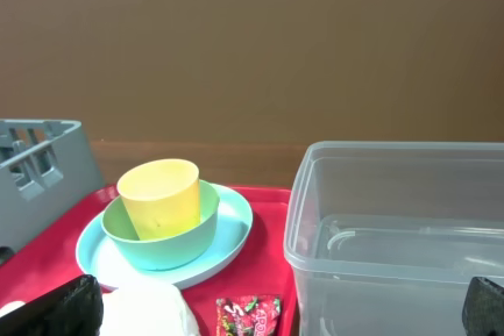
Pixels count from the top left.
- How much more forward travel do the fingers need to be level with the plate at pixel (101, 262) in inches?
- around 9.0 inches
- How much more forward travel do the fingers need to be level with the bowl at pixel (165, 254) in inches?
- around 7.9 inches
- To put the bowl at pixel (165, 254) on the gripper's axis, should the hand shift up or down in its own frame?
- down
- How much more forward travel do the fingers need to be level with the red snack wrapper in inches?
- around 6.1 inches
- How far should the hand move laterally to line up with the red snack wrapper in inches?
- left by 1.1 inches
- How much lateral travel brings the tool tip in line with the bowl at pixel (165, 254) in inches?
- left by 4.2 inches
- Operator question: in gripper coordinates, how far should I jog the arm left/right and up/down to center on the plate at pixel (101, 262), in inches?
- left by 7.3 inches, down by 7.3 inches
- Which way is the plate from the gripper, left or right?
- left
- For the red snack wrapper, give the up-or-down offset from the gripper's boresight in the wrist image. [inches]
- down by 6.9 inches
